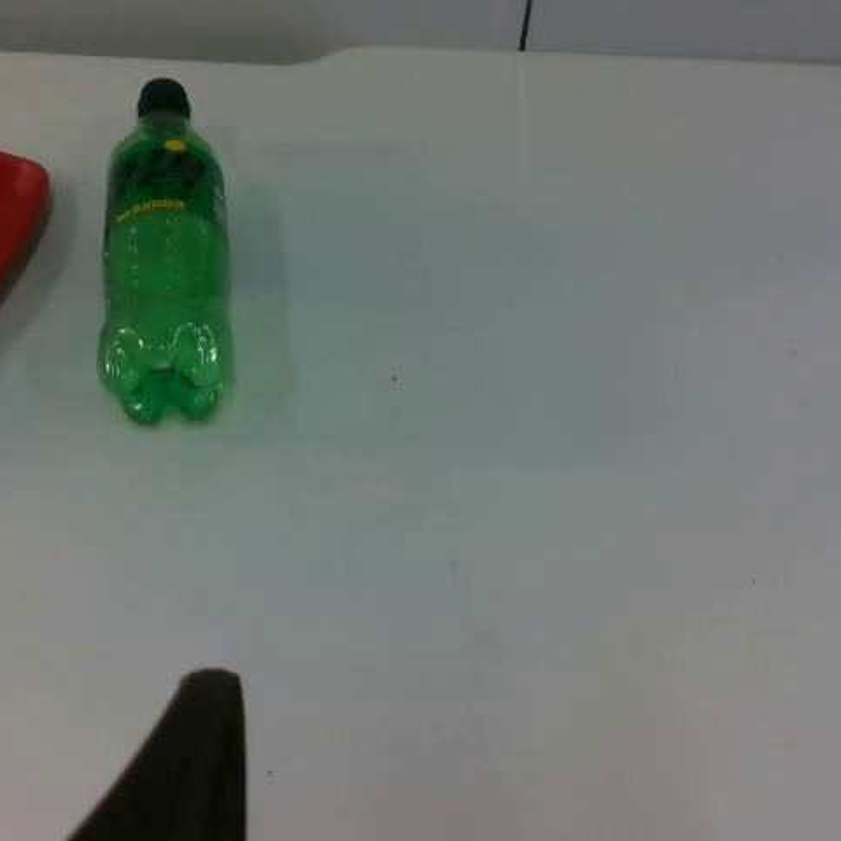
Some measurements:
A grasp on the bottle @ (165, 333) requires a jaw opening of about 6.0cm.
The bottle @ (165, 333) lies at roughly 47.9cm from the camera.
